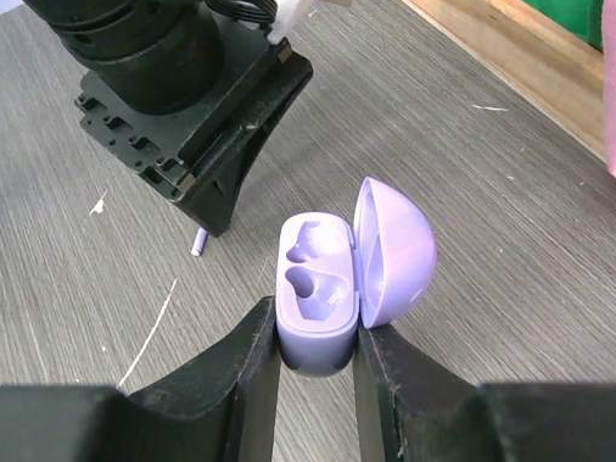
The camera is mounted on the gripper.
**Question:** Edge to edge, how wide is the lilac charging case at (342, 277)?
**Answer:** Approximately 0.044 meters.

